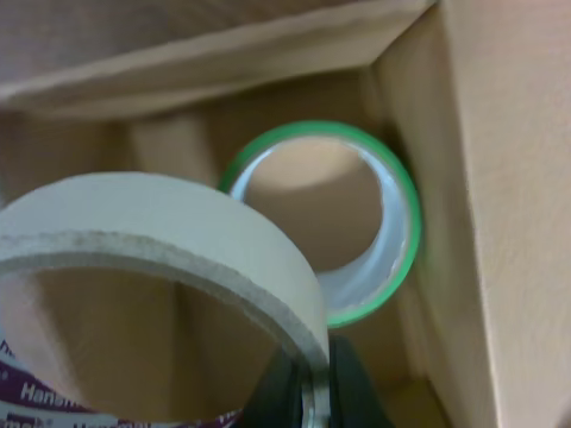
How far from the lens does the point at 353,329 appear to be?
0.23 metres

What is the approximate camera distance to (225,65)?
0.662ft

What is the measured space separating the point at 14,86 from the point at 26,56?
0.055 ft

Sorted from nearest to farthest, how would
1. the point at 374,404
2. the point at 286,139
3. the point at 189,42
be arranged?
the point at 374,404, the point at 286,139, the point at 189,42

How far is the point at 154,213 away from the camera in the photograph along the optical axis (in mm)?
75

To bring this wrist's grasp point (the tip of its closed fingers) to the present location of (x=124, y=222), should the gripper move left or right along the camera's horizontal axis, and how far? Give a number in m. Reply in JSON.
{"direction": "left", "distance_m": 0.036}

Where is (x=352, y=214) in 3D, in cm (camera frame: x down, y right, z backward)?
(0.0, 3.8, -21.3)

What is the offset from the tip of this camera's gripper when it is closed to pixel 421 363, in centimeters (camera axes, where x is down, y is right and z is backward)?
(5.7, 7.6, -13.5)

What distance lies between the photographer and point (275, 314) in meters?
0.07

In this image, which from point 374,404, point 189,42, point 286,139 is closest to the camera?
point 374,404

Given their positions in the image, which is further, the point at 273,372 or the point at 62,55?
the point at 62,55

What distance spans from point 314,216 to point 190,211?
0.14m

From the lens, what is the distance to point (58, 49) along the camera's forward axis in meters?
0.21

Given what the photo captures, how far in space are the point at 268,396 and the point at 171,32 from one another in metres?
0.19

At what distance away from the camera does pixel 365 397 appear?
2.47 inches

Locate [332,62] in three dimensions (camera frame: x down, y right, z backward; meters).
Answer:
(-0.078, 0.024, -0.196)

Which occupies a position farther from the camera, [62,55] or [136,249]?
[62,55]

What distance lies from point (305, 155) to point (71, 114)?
0.412ft

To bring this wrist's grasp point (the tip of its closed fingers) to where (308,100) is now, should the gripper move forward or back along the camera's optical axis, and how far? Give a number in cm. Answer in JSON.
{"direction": "forward", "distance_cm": 10.8}

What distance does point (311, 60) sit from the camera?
19.6cm

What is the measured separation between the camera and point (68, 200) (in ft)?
0.26

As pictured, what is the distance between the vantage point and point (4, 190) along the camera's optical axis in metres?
0.22

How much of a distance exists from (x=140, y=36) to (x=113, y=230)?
169mm

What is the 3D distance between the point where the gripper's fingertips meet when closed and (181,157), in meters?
0.15

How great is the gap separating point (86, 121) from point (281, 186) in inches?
4.30

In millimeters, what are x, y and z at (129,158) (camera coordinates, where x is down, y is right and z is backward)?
(-30, -84, -216)
